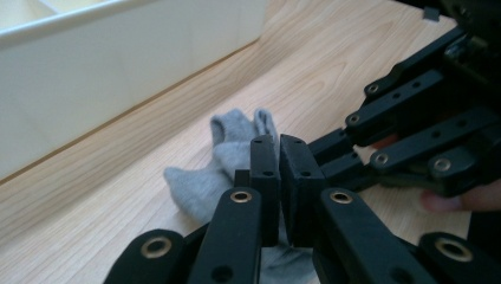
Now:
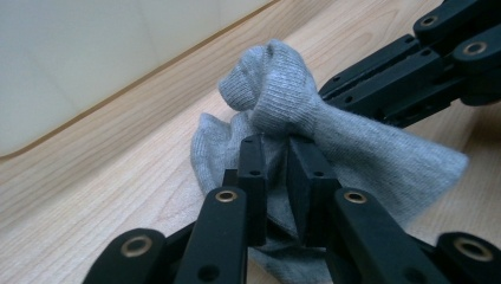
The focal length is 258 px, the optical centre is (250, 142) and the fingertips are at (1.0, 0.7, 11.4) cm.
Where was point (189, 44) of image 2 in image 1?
[163, 86]
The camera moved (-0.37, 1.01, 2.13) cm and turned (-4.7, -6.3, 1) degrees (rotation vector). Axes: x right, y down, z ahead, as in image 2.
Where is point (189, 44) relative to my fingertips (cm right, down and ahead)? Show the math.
Same point in image 1: (163, 86)
Lens distortion: small
Without the rotation = (163, 86) rotated by (4.7, 6.3, -1) degrees = (191, 67)
Parallax in y = 67 - 44 = 23 px
Pixels from centre = 67 - 142 = -75 px
Depth = (focal length × move down - pixels from centre × move ahead) / parallax = (258 × 1.01 - (-75) × 2.13) / 23 = (260.58 - (-159.75)) / 23 = 420.33 / 23 = 18.3 cm
Right of the camera = (x - centre x) × depth / focal length = (189 - 250) × 18.3 / 258 = -4.3 cm
Down from the camera = (y - centre y) × depth / focal length = (44 - 142) × 18.3 / 258 = -7.0 cm
Offset = (right, down, depth) - fingertips = (-4.3, -7.0, 18.3) - (1.0, 0.7, 11.4) = (-5.3, -7.7, 6.9) cm
Between the fingers? no
